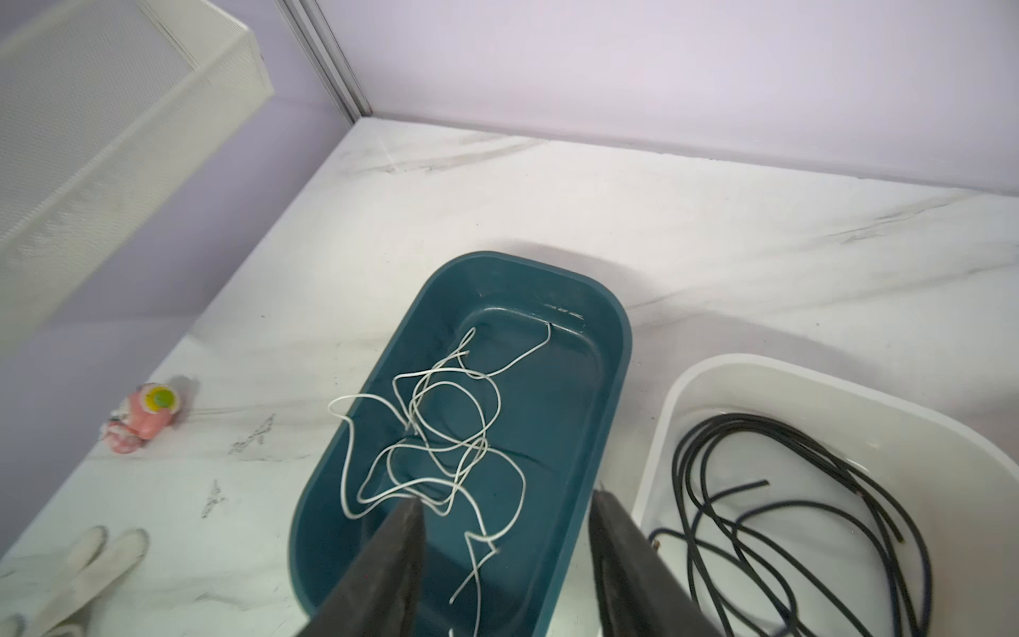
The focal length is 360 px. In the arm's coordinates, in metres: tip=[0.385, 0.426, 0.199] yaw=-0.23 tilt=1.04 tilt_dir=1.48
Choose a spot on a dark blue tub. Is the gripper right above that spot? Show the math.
Dark blue tub: at (497, 293)
Where the gripper would land: (557, 531)
Gap right in the image ≈ -0.037 m
Gap up in the image ≈ 0.171 m
Image right, in the arm's axes = (cos(yaw), sin(yaw)) = (cos(-0.23), sin(-0.23)) = (0.974, -0.228)
Image up, in the arm's axes = (-sin(yaw), cos(yaw)) = (0.228, 0.974)
Move = gap right × image right + gap up × image up = -0.037 × (0.974, -0.228) + 0.171 × (0.228, 0.974) = (0.003, 0.175) m
Target = tip + move = (0.385, 0.426) + (0.003, 0.175) = (0.388, 0.601) m
Distance to move = √(0.003² + 0.175²) = 0.175 m
Lined up (within 0.02 m)? 0.175 ≥ 0.02, so no
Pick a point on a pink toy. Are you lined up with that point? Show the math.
Pink toy: at (150, 407)
Where the gripper would land: (557, 531)
Gap right in the image ≈ -0.366 m
Gap up in the image ≈ 0.098 m
Image right, in the arm's axes = (cos(yaw), sin(yaw)) = (cos(-0.23), sin(-0.23)) = (0.974, -0.228)
Image up, in the arm's axes = (-sin(yaw), cos(yaw)) = (0.228, 0.974)
Move = gap right × image right + gap up × image up = -0.366 × (0.974, -0.228) + 0.098 × (0.228, 0.974) = (-0.334, 0.179) m
Target = tip + move = (0.385, 0.426) + (-0.334, 0.179) = (0.051, 0.605) m
Distance to move = √((-0.334)² + 0.179²) = 0.379 m
Lined up (within 0.02 m)? 0.379 ≥ 0.02, so no
